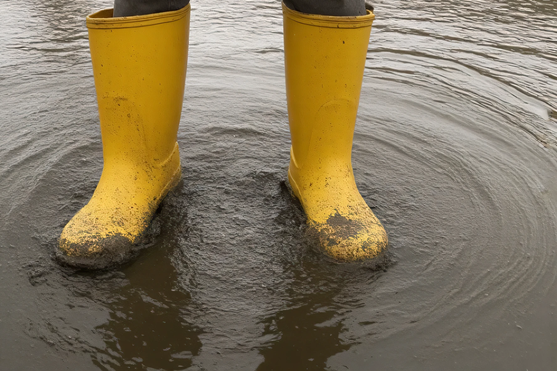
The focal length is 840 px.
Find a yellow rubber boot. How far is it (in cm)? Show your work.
Pixel: (131, 131)
Edges: (104, 266), (152, 14)
Apparent size = sqrt((152 - 104)^2 + (266 - 14)^2) = 257 px
Real size: about 37.0 cm
Distance from the camera = focal length * real size / apparent size = 840 * 37.0 / 257 = 120.9 cm
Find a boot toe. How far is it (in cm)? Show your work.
Pixel: (94, 250)
Edges: (58, 250), (135, 250)
Apparent size = 135 - 58 = 77 px
Real size: about 10.5 cm
Distance from the camera = focal length * real size / apparent size = 840 * 10.5 / 77 = 114.5 cm
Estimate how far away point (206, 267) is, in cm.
114.5
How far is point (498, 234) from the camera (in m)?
1.219
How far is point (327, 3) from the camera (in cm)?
116.5
